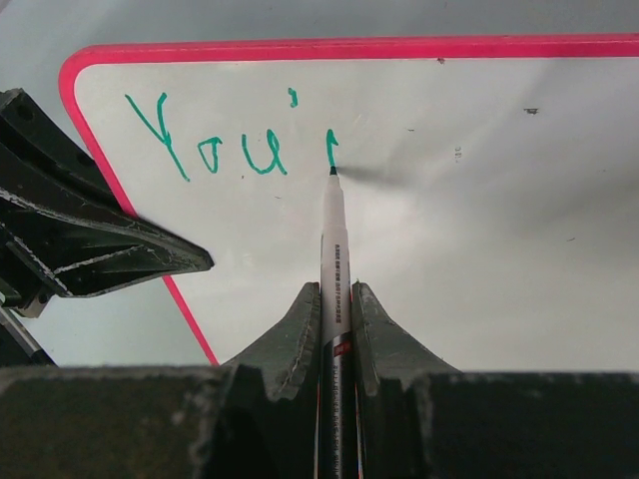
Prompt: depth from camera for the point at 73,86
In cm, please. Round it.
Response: The range from the camera to the point at 73,86 is 18 centimetres.

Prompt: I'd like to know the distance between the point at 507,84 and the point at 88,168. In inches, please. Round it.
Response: Taking depth into account, the point at 507,84 and the point at 88,168 are 8 inches apart.

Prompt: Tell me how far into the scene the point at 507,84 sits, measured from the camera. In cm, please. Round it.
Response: The z-distance from the camera to the point at 507,84 is 14 centimetres.

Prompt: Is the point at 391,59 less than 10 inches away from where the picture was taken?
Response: yes

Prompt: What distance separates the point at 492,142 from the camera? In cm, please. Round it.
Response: In this image, the depth of the point at 492,142 is roughly 16 centimetres.

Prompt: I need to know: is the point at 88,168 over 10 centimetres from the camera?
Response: yes

